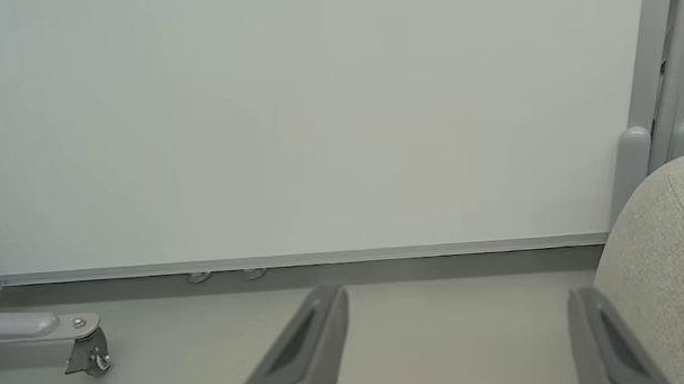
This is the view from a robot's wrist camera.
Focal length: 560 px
(1) What depth would a depth sensor at the camera report for pixel (x=53, y=73)? No need to be exact. Tell me briefly.
Solution: Roughly 734 millimeters.
(2) How far is pixel (x=678, y=327) from where the picture was taken? No need to be exact. Answer in a sentence.
Solution: It's 302 millimeters away.
(3) depth from camera for pixel (x=142, y=45)
No need to be exact. Tell me briefly.
Solution: Approximately 700 millimeters.
(4) Looking at this photo, what's the depth of pixel (x=556, y=377)? No need to be exact. Tell me briefly.
Solution: About 627 millimeters.
